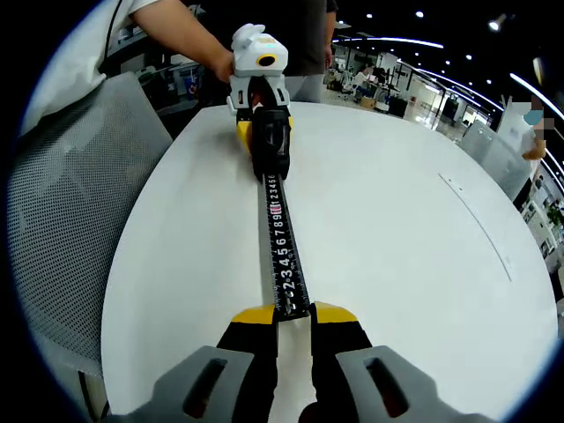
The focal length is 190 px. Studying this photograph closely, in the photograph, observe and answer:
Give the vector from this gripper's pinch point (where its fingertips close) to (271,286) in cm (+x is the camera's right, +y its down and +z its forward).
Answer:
(-1.9, -0.3, 2.2)

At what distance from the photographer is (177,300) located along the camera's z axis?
0.416 ft

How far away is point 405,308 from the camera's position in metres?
0.135

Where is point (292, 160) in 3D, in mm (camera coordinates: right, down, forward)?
(4, -85, 278)

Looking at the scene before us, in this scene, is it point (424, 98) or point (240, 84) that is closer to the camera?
point (240, 84)

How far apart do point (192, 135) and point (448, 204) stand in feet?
1.753

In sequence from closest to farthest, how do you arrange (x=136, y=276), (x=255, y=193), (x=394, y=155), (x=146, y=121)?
1. (x=136, y=276)
2. (x=255, y=193)
3. (x=146, y=121)
4. (x=394, y=155)

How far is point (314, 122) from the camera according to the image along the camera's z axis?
418mm

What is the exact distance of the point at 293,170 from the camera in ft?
0.855

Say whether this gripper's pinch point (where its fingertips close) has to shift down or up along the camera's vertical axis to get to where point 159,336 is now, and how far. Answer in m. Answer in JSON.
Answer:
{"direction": "down", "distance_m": 0.037}

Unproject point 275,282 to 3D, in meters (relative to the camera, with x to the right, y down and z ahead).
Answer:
(-0.010, 0.047, 0.127)

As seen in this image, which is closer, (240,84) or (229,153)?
(240,84)

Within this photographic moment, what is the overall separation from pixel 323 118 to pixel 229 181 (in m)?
0.350

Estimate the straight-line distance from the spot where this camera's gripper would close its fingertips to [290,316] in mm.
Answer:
16

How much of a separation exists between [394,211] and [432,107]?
624.4cm

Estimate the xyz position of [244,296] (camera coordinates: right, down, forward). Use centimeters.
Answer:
(-3.6, 6.5, 13.9)

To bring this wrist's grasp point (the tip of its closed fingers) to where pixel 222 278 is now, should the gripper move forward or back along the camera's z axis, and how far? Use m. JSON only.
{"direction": "forward", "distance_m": 0.021}

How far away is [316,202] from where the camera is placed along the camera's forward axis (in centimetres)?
22.0

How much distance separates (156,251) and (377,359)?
200 mm

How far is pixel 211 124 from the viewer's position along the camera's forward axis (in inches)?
14.94

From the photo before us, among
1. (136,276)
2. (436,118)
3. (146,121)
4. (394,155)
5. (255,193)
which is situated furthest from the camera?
(436,118)

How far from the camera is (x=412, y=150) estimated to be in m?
0.392

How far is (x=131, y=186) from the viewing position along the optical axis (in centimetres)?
21.6

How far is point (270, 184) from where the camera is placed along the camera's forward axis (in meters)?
0.205

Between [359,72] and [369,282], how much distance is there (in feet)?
17.917

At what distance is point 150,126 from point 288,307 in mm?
385

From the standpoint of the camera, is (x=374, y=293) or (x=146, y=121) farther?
(x=146, y=121)
